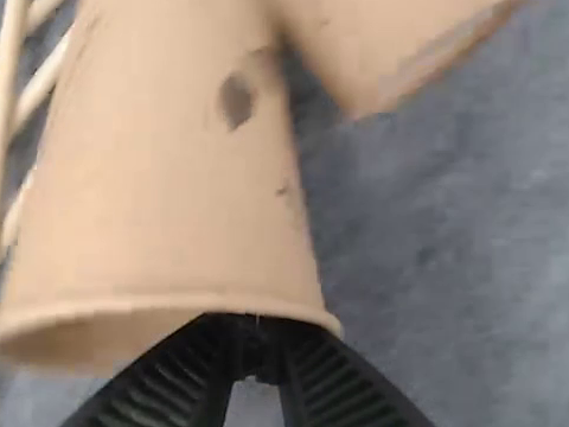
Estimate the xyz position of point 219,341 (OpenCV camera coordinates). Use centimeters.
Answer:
(-1.3, 2.6, 11.0)

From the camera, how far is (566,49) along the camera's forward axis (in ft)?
0.576

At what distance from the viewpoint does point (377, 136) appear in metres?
0.171

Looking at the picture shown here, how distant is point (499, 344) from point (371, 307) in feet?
0.128

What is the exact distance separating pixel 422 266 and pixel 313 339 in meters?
0.063

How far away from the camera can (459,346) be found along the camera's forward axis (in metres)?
0.156

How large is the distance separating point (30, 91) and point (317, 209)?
0.097 metres

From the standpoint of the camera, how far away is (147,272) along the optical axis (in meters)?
0.084

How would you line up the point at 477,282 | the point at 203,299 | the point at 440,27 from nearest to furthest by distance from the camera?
the point at 203,299 < the point at 440,27 < the point at 477,282

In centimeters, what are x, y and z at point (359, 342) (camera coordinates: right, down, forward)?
(2.2, 3.8, 15.7)

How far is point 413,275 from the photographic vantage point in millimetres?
161

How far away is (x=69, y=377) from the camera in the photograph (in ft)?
0.514

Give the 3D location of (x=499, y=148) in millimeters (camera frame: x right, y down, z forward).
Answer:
(68, -20, 169)

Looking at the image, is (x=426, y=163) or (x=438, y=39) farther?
(x=426, y=163)

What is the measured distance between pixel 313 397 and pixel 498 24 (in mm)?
111

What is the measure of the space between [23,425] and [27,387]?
0.034 feet

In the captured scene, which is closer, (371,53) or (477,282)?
(371,53)

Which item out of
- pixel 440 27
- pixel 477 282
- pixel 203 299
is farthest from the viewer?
pixel 477 282

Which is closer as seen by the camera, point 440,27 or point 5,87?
point 440,27

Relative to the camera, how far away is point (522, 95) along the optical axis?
173 millimetres

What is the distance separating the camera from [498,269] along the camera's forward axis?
0.528 feet

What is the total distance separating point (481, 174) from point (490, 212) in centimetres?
1.2

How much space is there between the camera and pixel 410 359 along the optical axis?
0.156m
